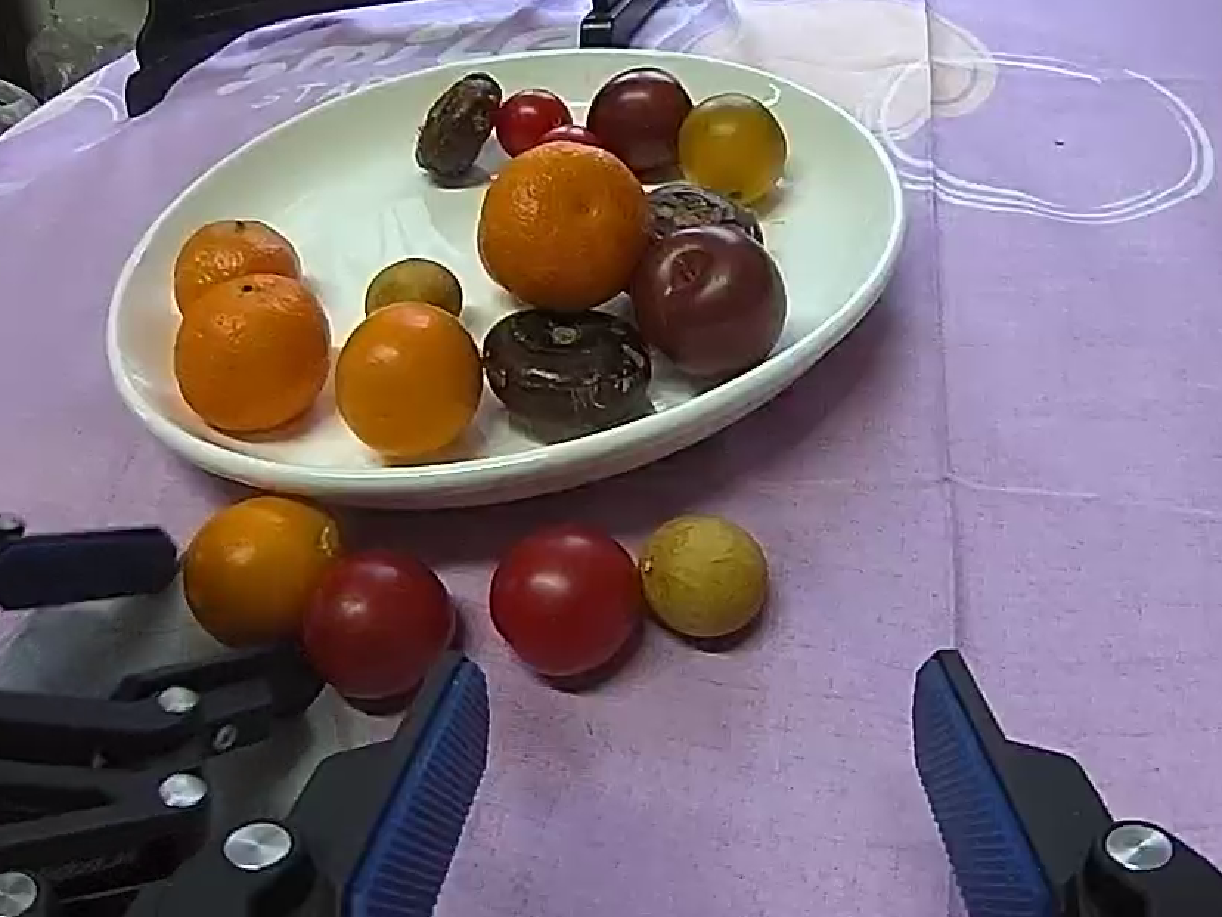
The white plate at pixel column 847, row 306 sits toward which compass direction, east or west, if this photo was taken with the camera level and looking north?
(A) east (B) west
A
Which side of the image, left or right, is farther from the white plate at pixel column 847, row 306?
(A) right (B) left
B
